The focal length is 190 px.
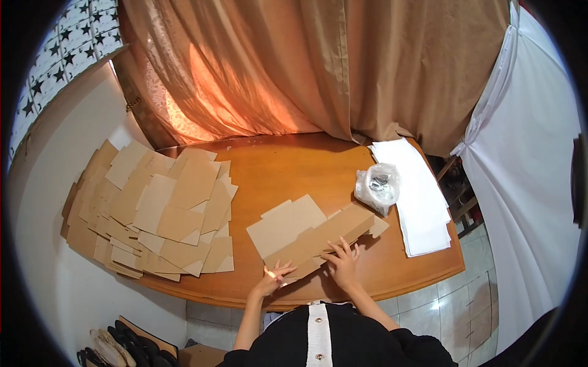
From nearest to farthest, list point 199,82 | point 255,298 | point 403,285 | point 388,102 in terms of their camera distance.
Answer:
point 255,298 < point 403,285 < point 199,82 < point 388,102

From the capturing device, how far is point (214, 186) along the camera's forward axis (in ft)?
2.396

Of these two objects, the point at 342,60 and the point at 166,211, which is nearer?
the point at 342,60

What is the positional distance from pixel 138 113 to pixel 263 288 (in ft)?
3.454

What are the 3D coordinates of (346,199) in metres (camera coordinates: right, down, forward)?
(0.181, 0.068, 0.696)

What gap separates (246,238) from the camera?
0.625 meters

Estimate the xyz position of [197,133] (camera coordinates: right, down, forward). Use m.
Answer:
(-0.554, -0.262, 0.903)

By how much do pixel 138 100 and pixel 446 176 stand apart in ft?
8.695

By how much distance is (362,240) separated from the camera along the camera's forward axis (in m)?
0.584

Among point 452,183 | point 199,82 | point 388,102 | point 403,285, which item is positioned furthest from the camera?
point 452,183

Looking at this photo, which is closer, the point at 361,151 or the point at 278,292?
the point at 278,292

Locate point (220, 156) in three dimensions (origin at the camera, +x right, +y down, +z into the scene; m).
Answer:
(-0.367, -0.117, 0.835)

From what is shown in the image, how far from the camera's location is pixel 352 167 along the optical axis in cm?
79.0

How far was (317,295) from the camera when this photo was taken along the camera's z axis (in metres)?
0.506

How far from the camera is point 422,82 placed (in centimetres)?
63.0

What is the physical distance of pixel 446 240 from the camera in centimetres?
55.2

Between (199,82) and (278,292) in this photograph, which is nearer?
(278,292)

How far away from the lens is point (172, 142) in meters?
0.897

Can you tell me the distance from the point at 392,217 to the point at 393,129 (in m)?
0.480

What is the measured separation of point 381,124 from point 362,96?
156mm

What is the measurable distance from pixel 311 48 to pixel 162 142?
943 millimetres

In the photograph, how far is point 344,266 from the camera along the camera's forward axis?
44.0 centimetres

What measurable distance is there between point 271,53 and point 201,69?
29.9cm
